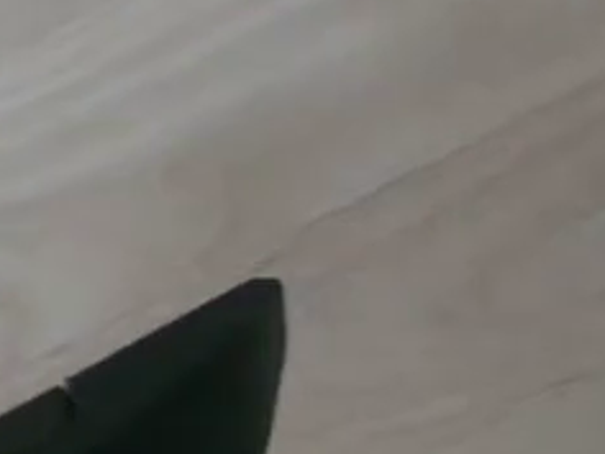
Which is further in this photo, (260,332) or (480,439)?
(480,439)

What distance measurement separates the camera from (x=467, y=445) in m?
0.15

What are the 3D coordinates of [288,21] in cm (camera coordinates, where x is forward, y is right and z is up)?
(13.3, -0.2, 3.3)

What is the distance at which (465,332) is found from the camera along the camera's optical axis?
14.3 centimetres

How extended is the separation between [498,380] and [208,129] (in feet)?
0.21

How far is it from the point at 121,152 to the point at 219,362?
0.06 metres

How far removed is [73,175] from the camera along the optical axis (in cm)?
14.6

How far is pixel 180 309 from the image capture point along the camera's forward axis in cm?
14.9

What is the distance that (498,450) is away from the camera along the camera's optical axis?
0.484 ft

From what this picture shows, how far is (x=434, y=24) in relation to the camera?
0.426 feet

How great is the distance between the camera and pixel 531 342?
0.14 metres

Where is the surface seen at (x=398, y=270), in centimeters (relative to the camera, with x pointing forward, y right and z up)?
(14.1, 1.7, -0.7)

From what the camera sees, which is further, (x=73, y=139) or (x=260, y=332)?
(x=73, y=139)

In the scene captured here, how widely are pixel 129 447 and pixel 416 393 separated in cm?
8.3

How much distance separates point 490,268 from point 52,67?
7.8 centimetres

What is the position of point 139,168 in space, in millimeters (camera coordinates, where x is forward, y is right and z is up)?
(144, -26, 10)

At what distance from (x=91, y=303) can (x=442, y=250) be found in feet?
0.20

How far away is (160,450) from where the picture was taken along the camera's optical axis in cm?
7.8

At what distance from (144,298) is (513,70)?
73 mm

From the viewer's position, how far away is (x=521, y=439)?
14.6 cm
